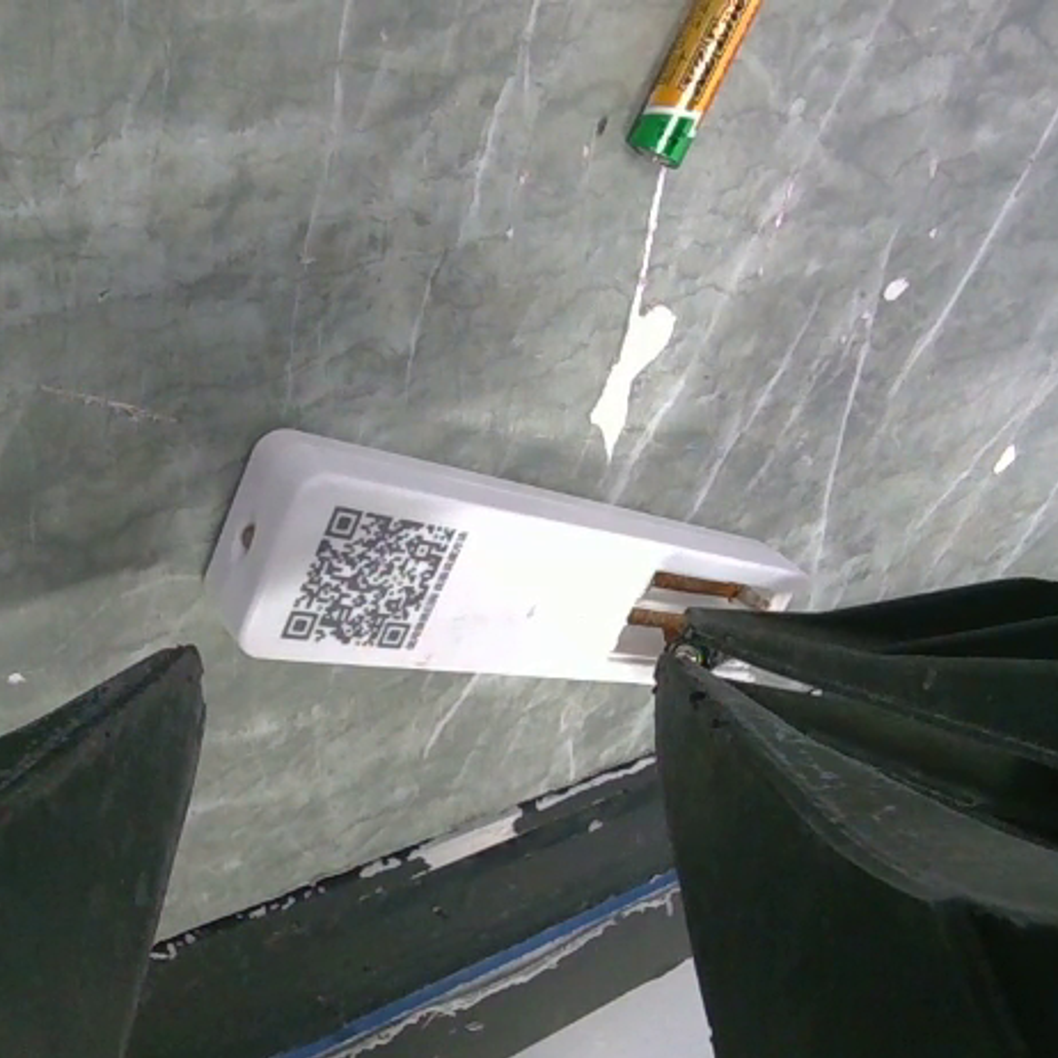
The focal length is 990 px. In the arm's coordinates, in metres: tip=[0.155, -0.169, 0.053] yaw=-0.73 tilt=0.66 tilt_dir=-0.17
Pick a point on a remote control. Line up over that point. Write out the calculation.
Remote control: at (482, 582)
Where the gripper would land: (344, 590)
Error right in the image ≈ 0.027 m
Error up in the image ≈ -0.008 m
Image right, in the arm's axes = (cos(yaw), sin(yaw)) = (cos(-0.73), sin(-0.73)) = (0.745, -0.667)
Image up, in the arm's axes = (-sin(yaw), cos(yaw)) = (0.667, 0.745)
Move = error right × image right + error up × image up = 0.027 × (0.745, -0.667) + (-0.008) × (0.667, 0.745) = (0.015, -0.024) m
Goal = tip + move = (0.155, -0.169) + (0.015, -0.024) = (0.170, -0.193) m
Distance to move = √(0.015² + (-0.024)²) = 0.028 m
Already lined up (within 0.02 m)? 0.028 ≥ 0.02, so no
